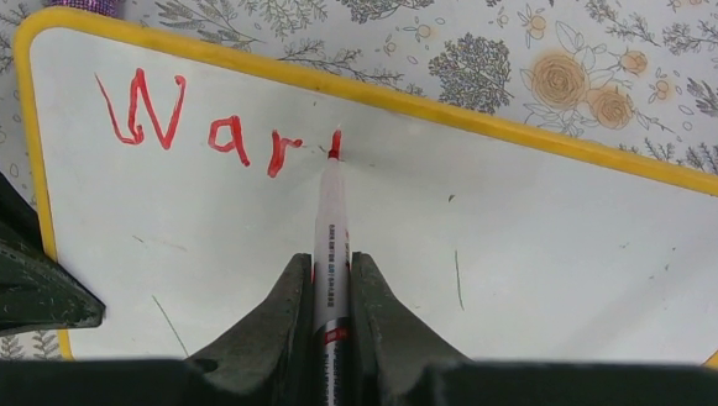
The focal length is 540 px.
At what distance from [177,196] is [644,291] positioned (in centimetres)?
18.7

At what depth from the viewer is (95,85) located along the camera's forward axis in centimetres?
18.2

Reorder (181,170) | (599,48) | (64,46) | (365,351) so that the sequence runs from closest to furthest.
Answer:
(365,351) < (64,46) < (181,170) < (599,48)

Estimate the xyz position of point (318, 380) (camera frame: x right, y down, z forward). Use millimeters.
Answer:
(-8, 34, 102)

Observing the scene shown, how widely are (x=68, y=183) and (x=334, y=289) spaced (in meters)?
0.14

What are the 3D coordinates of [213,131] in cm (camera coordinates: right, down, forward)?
(-5.2, -2.6, 18.9)

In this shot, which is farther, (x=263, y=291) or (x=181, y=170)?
(x=263, y=291)

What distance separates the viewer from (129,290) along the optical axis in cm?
24.4

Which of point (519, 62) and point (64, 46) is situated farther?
point (519, 62)

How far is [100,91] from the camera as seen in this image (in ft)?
0.60

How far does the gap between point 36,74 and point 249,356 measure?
156 mm

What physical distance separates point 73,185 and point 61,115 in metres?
0.03

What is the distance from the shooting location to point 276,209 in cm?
20.7

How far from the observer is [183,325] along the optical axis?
25.5cm

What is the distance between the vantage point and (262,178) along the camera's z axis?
0.20m

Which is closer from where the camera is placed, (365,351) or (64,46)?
(365,351)

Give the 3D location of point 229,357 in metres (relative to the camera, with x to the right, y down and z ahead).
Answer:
(-0.019, 0.022, 0.077)

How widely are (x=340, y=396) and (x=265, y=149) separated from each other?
4.43 inches

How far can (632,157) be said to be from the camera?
0.607 feet

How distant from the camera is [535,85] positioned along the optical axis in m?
0.37

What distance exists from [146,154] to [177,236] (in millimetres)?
40

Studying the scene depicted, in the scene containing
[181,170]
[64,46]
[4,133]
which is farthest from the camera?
[4,133]

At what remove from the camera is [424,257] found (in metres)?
0.21
